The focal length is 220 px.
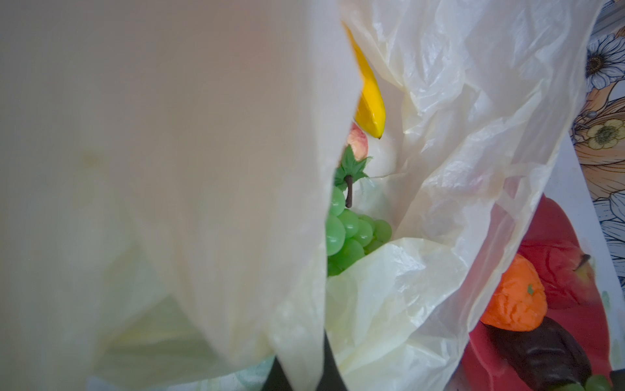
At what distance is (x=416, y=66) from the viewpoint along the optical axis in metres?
0.165

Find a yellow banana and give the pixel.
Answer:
(370, 101)

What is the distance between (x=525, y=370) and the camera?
189 millimetres

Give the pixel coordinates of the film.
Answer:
[440,170]

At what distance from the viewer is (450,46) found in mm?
156

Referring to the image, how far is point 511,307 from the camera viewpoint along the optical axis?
18.1cm

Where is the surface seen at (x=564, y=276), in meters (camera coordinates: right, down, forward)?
(0.240, 0.076, 0.203)

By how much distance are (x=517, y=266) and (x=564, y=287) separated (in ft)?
0.193

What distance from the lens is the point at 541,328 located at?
19.3 centimetres

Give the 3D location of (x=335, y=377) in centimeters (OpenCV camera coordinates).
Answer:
(0.8, 4.8, 6.0)

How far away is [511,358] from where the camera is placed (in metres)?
0.196

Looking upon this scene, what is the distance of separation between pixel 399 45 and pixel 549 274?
24.3cm

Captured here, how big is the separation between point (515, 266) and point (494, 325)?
0.173 ft

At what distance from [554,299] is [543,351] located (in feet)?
0.170

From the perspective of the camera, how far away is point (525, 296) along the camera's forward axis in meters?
0.182

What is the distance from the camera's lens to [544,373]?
18.3 centimetres
